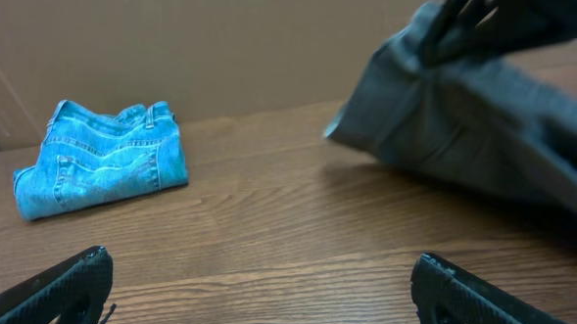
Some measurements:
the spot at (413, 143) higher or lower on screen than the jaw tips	higher
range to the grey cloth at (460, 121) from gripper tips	0.245 meters
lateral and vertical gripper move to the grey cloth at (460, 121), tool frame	right: 0.165 meters, down: 0.022 meters
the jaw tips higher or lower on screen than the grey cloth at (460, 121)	lower
